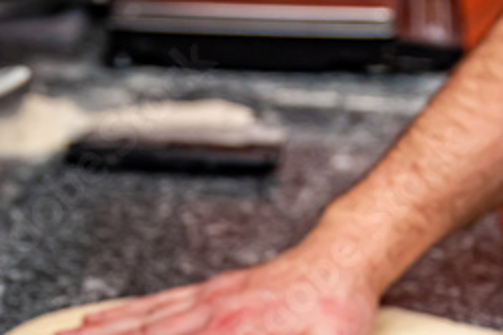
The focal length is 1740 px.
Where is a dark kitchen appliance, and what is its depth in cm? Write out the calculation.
Location: (285, 1)
Edges: (117, 1), (457, 1)
Span in pixels = 457 - 117 = 340 px
True span ≈ 35.0 cm
Depth = focal length × true span / span in pixels = 1740 × 35.0 / 340 = 179.1 cm
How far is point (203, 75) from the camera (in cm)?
180.3
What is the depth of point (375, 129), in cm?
172.2
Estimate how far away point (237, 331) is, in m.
1.348
